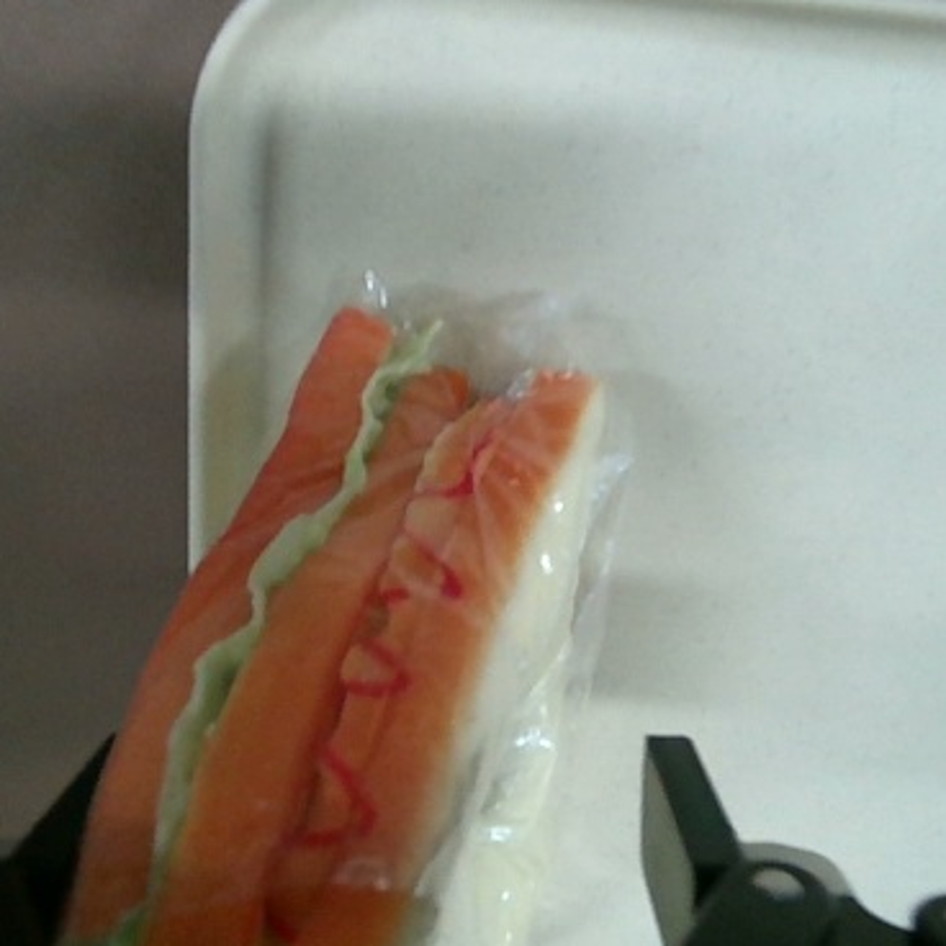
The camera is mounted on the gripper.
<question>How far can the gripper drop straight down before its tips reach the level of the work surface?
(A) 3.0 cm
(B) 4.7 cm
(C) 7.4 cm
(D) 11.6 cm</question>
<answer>B</answer>
